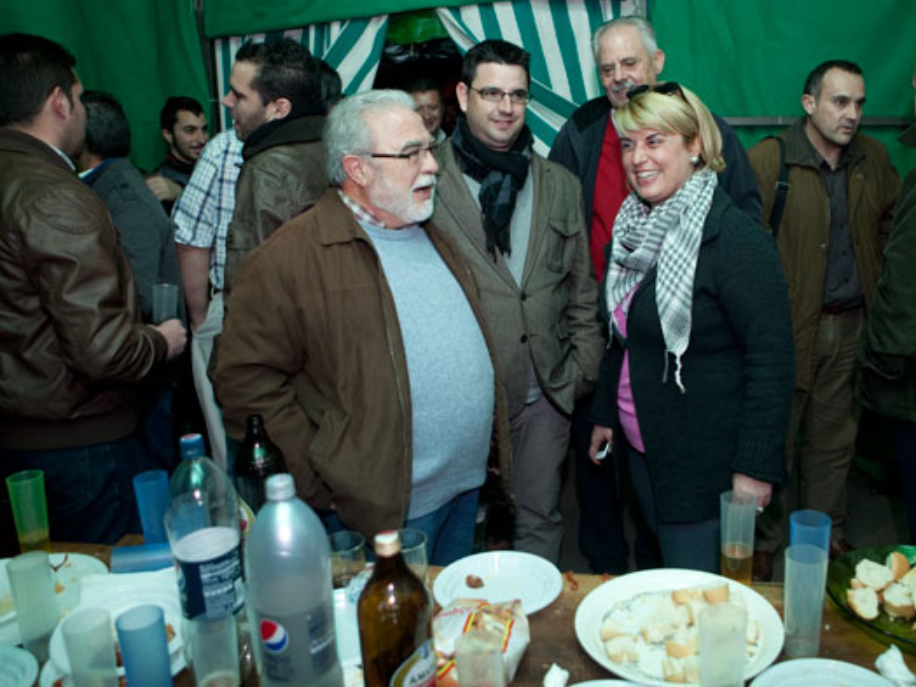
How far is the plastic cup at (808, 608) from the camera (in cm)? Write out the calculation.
Edge pixels: (805, 544), (801, 658)
Real span ~ 19.8 cm
Span in the image = sqrt((805 - 801)**2 + (658 - 544)**2) = 114 px
Focal length ~ 740 px
Distance = focal length * real span / span in the image = 740 * 19.8 / 114 = 128.5 cm
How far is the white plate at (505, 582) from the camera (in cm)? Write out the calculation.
Edge pixels: (435, 576), (563, 587)
Real span ~ 26.7 cm
Span in the image = sqrt((563 - 435)**2 + (587 - 576)**2) = 128 px
Distance = focal length * real span / span in the image = 740 * 26.7 / 128 = 154.4 cm
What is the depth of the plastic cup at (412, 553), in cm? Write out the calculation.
Edge pixels: (418, 530), (421, 581)
Real span ~ 9.6 cm
Span in the image = sqrt((421 - 418)**2 + (581 - 530)**2) = 51 px
Distance = focal length * real span / span in the image = 740 * 9.6 / 51 = 139.3 cm
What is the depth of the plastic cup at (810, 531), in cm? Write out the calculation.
Edge pixels: (792, 513), (827, 553)
Real span ~ 9.7 cm
Span in the image = sqrt((827 - 792)**2 + (553 - 513)**2) = 53 px
Distance = focal length * real span / span in the image = 740 * 9.7 / 53 = 135.4 cm
